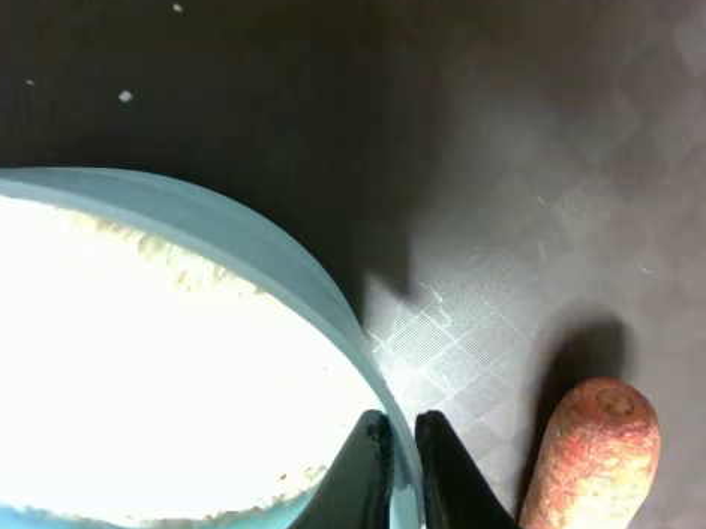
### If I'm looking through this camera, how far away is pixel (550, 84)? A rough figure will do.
~4 in

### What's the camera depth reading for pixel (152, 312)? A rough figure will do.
~4 in

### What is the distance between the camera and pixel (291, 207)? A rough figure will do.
~4 in

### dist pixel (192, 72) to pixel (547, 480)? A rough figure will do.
~5 in

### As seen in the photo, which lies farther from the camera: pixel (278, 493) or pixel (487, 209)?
pixel (278, 493)

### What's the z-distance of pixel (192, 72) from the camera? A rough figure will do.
~4 in

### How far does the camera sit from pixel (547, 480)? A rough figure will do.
~5 in

